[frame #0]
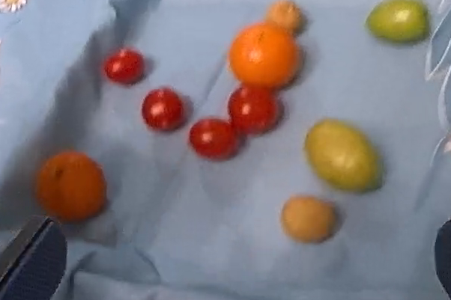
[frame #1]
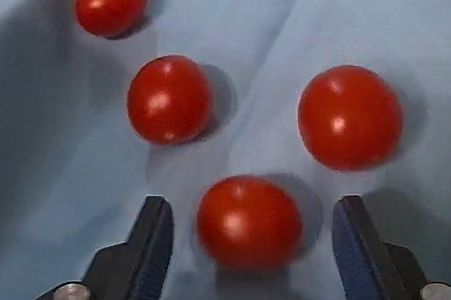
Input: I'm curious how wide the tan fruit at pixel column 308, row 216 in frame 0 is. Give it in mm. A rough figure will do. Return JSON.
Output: {"estimate_mm": 29}
